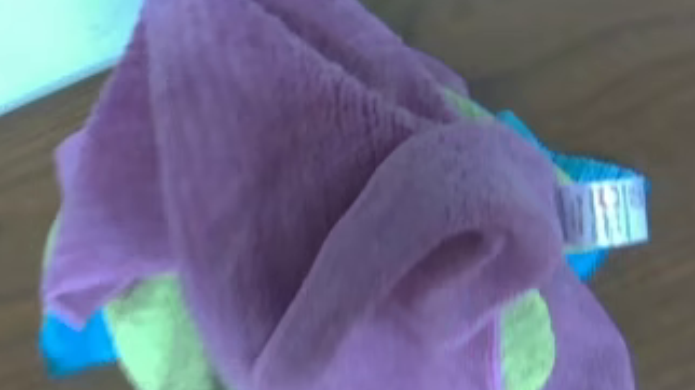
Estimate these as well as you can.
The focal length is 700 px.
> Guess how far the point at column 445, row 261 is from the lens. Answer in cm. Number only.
22.4
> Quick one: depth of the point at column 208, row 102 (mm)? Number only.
248
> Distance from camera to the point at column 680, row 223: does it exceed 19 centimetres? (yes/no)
Yes
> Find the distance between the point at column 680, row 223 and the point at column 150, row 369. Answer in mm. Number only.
258
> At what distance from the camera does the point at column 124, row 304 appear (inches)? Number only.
11.2
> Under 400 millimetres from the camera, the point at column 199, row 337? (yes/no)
Yes
